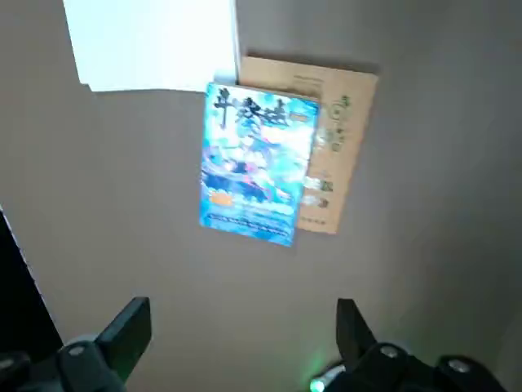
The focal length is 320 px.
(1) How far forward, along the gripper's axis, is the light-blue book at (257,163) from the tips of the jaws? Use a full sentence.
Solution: Depth-wise, along the approach, the light-blue book at (257,163) lies in front of the fingers by 11.1 inches.
